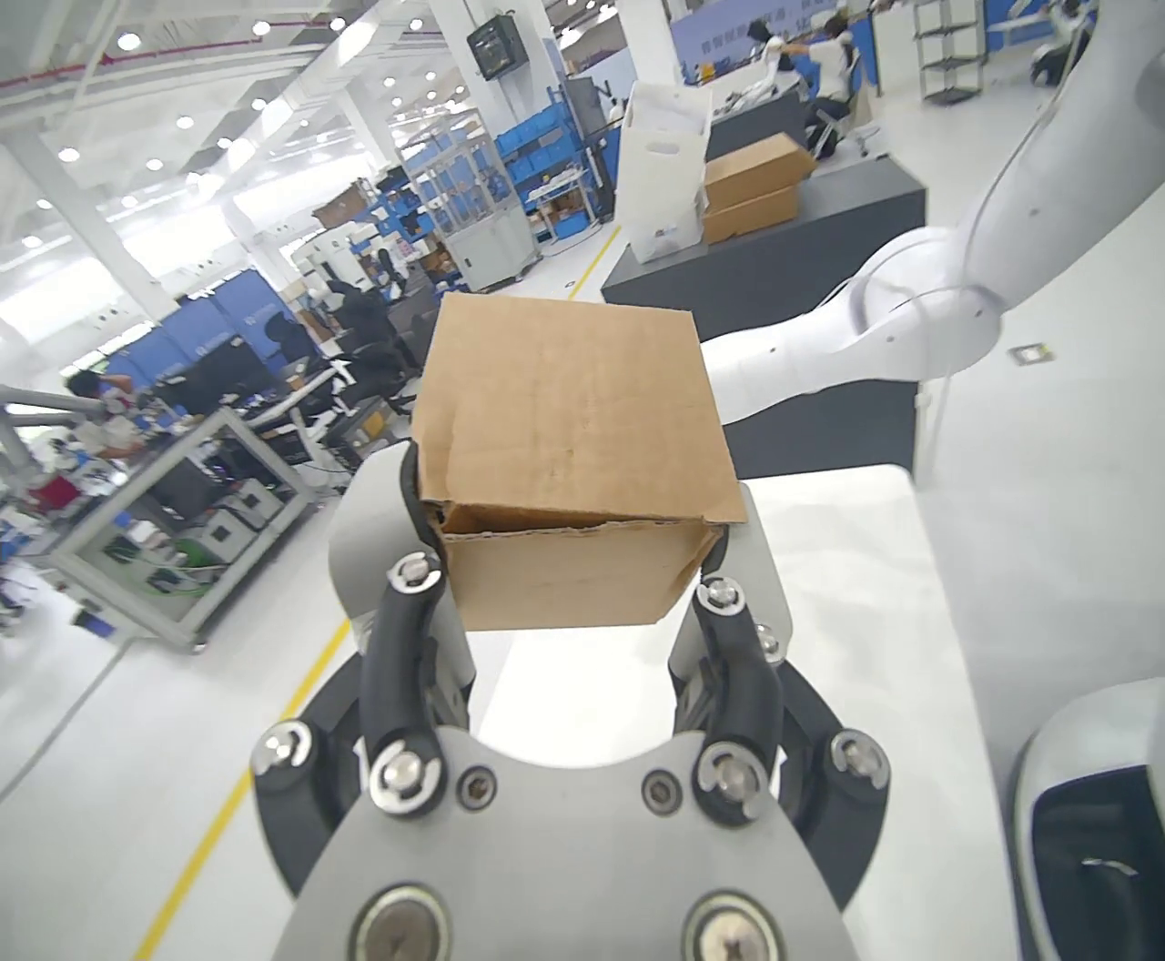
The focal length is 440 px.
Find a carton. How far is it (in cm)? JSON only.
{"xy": [570, 429], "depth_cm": 11.1}
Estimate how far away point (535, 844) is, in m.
0.055
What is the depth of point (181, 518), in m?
2.784
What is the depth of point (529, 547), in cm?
11.0
